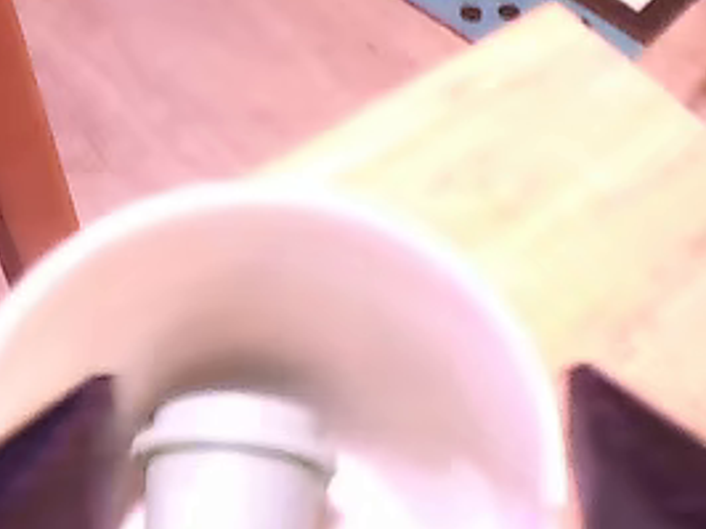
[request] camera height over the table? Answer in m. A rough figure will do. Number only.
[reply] 0.23
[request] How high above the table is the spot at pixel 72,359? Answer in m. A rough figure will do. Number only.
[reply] 0.06
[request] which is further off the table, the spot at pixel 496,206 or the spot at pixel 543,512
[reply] spot at pixel 543,512
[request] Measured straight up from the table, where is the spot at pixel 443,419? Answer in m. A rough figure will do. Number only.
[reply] 0.06
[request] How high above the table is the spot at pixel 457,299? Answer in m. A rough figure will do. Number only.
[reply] 0.08
